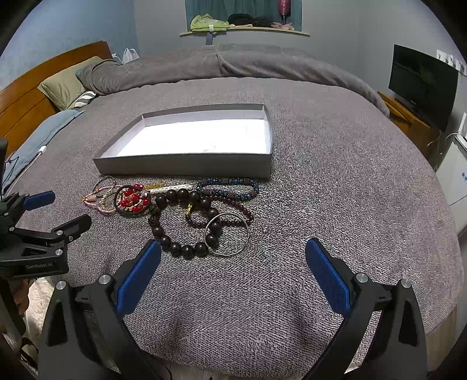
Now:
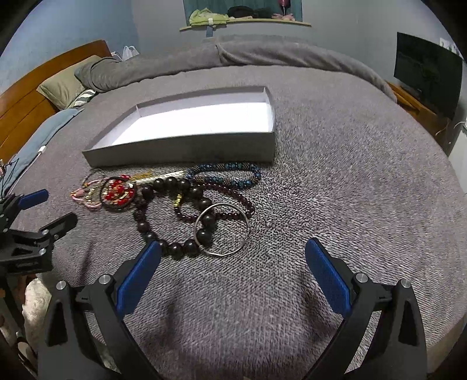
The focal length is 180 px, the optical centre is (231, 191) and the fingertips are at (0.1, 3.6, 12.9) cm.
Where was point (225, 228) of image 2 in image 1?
[229, 233]
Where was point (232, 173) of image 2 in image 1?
[234, 187]
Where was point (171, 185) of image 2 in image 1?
[182, 196]
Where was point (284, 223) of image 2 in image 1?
[277, 230]
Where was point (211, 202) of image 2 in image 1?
[217, 211]
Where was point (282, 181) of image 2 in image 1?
[276, 195]
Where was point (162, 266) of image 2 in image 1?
[175, 265]
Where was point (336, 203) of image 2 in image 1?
[321, 214]
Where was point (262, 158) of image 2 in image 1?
[260, 175]
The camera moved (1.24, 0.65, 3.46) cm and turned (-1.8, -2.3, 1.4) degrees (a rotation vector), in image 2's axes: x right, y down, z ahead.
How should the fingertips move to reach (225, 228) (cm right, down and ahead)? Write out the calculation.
Same point in image 1: (229, 233)
Lens distortion: small
With the camera's turn undone = (229, 233) rotated by (1.8, 2.3, -1.4) degrees = (237, 227)
Shift in x = 237 - 225 = 12 px
Pixels from centre = 237 - 231 = 6 px
Depth = (focal length × move right - pixels from centre × move ahead) / shift = (180 × 1.24 - 6 × 3.46) / 12 = (223.2 - 20.76) / 12 = 202.44 / 12 = 16.9 cm
Right of the camera = (x - centre x) × depth / focal length = (225 - 231) × 16.9 / 180 = -0.6 cm
Down from the camera = (y - centre y) × depth / focal length = (228 - 191) × 16.9 / 180 = 3.5 cm
From the fingertips = (right, down, depth) - fingertips = (-0.6, 3.5, 16.9) - (0.1, 3.6, 12.9) = (-0.7, -0.1, 4.0) cm
Between the fingers? no
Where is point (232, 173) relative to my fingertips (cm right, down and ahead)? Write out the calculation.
Same point in image 1: (234, 187)
Lens distortion: small
With the camera's turn undone = (234, 187) rotated by (1.8, 2.3, -1.4) degrees = (241, 181)
Shift in x = 241 - 232 = 9 px, too small to triangulate
Depth ≈ 19.2 cm
Right of the camera = (x - centre x) × depth / focal length = (232 - 231) × 19.2 / 180 = 0.1 cm
Down from the camera = (y - centre y) × depth / focal length = (173 - 191) × 19.2 / 180 = -1.9 cm
From the fingertips = (right, down, depth) - fingertips = (0.1, -1.9, 19.2) - (0.1, 3.6, 12.9) = (0.0, -5.5, 6.3) cm
Between the fingers? no
